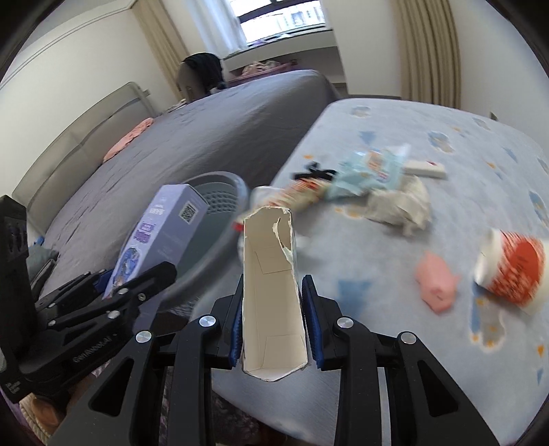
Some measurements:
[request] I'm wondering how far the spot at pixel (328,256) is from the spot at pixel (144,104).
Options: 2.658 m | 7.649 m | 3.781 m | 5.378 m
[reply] 2.658 m
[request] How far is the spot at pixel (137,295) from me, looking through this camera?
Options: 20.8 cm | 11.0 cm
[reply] 11.0 cm
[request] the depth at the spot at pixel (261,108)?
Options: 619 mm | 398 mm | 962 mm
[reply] 619 mm
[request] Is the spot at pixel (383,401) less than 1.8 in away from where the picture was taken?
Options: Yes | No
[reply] No
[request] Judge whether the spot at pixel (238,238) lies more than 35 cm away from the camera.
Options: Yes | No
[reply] No
